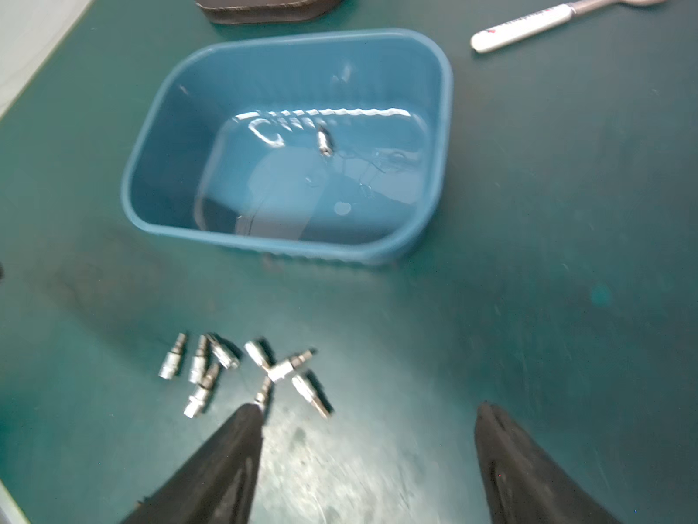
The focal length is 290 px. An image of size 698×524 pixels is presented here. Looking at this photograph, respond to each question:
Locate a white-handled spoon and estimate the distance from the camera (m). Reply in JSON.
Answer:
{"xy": [520, 25], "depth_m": 0.265}

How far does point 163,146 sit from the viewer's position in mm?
265

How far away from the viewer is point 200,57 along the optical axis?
0.873 ft

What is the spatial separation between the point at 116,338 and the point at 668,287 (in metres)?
0.44

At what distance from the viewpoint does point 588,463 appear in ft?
0.58

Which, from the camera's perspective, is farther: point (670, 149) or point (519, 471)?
point (670, 149)

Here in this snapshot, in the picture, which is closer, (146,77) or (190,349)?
(190,349)

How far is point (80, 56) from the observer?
442mm

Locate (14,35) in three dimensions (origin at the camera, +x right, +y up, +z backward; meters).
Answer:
(-0.510, 0.321, -0.460)

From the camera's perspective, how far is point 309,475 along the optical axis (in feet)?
0.69

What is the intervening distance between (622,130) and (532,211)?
0.10 m

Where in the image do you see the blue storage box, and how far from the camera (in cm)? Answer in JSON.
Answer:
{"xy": [171, 149], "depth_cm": 27.1}

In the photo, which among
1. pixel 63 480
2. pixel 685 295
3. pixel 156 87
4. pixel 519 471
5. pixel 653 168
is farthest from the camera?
pixel 156 87

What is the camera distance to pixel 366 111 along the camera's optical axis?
287 mm

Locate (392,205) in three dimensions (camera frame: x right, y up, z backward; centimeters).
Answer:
(3.8, 4.6, -25.2)

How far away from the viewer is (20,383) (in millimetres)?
290

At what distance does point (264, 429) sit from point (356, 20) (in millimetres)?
397

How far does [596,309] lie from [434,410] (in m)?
0.13

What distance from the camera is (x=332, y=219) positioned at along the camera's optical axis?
262 mm
